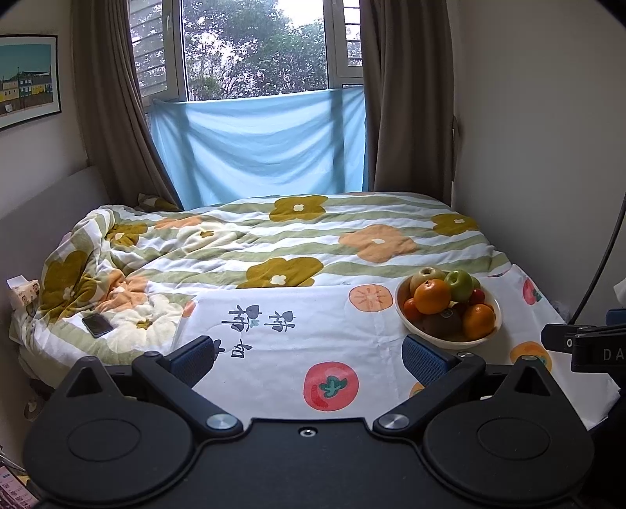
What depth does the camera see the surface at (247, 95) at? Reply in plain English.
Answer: Roughly 57.2 in.
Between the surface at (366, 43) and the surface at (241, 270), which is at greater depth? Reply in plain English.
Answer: The surface at (366, 43), it's more distant.
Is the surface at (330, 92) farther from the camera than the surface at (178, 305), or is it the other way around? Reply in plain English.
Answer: The farther one is the surface at (330, 92).
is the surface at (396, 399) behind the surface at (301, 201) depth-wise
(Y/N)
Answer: N
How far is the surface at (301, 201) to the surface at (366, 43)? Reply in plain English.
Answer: ~37.7 in
